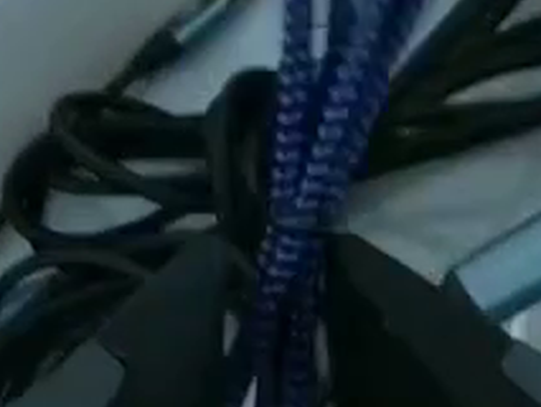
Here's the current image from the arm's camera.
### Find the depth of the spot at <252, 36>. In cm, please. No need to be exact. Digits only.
21

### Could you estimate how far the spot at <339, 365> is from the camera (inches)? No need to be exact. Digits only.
4

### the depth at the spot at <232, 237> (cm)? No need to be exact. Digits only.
16

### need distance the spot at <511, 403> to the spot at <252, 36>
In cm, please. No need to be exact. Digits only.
15

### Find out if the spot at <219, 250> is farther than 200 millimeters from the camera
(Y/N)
N

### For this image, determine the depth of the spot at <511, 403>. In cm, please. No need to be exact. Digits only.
7

